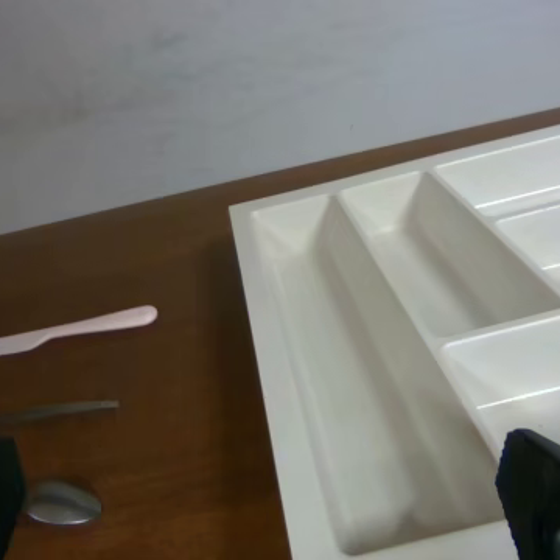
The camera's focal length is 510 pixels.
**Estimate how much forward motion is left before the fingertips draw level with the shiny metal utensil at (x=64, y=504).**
12.5 cm

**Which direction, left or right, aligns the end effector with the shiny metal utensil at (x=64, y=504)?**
left

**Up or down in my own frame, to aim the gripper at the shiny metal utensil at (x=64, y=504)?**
down

